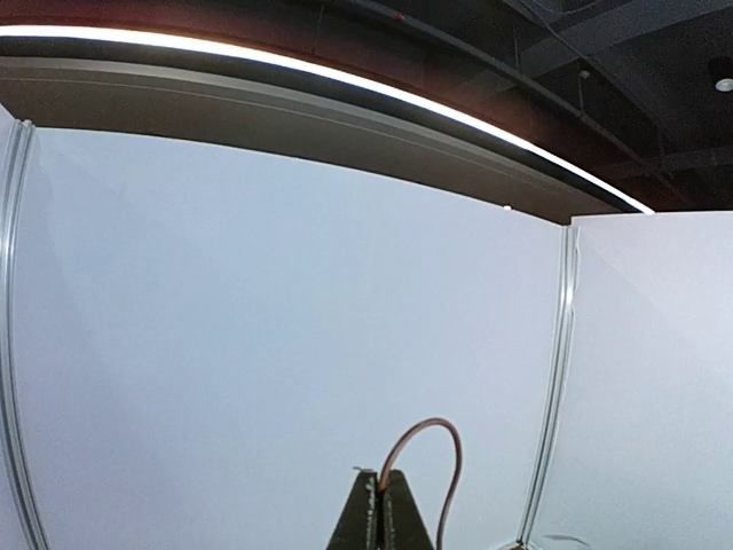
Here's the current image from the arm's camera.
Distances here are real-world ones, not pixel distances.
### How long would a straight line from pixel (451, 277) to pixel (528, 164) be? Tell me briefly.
Roughly 247.7 centimetres in a straight line.

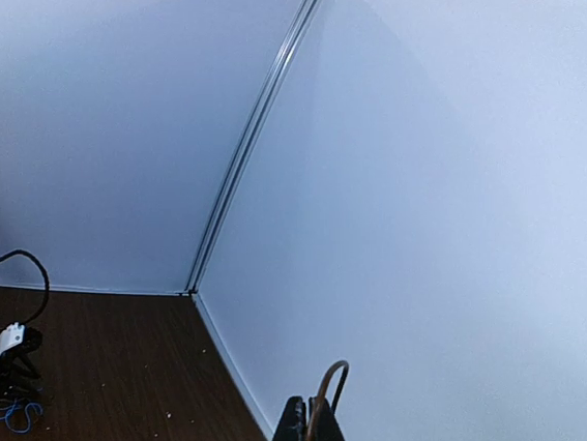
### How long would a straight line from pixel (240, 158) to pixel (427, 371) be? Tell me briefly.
Roughly 63.3 centimetres in a straight line.

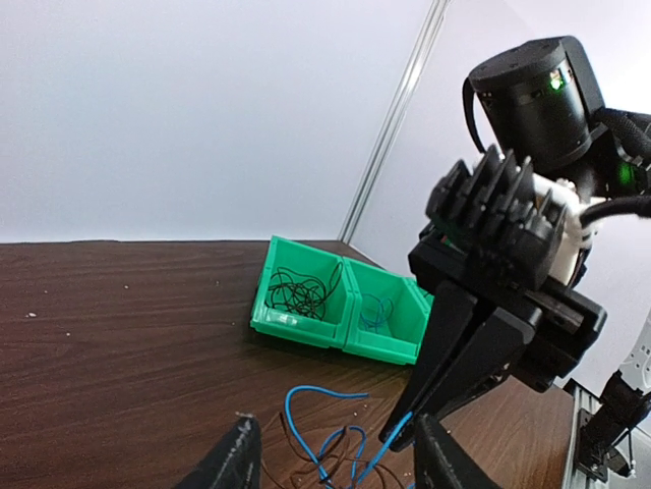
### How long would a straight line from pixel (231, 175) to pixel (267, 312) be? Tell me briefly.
Roughly 33.8 centimetres in a straight line.

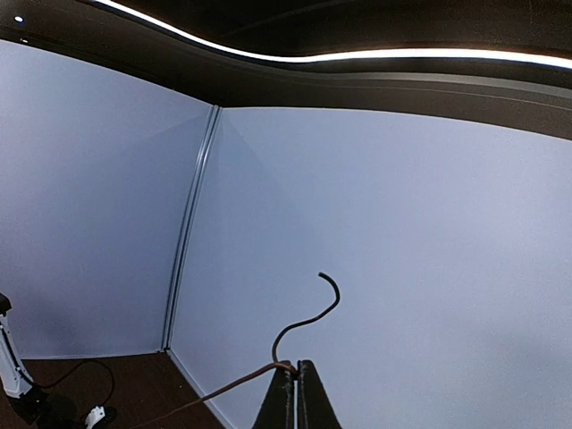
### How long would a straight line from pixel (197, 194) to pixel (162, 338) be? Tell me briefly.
Roughly 59.5 centimetres in a straight line.

